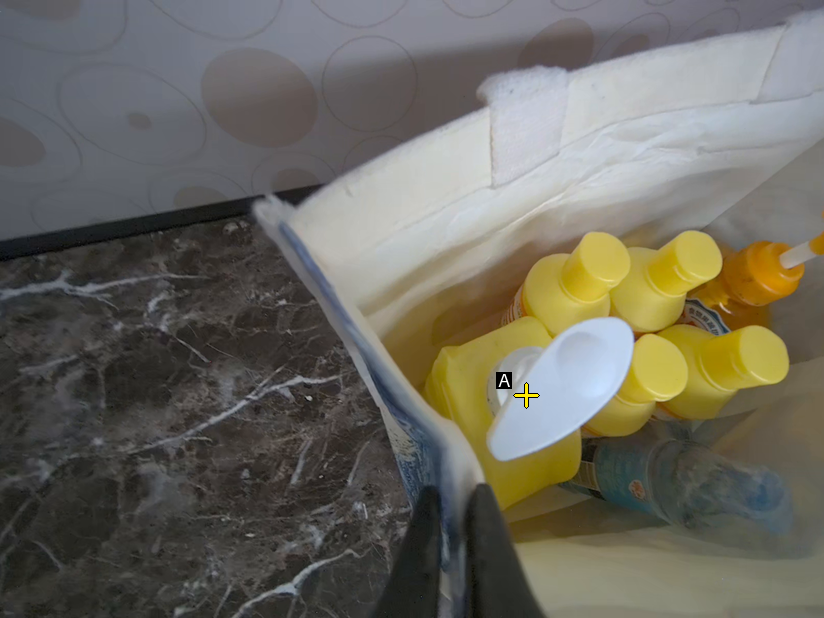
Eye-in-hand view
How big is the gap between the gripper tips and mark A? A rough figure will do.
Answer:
Mark A is 0.03 m away.
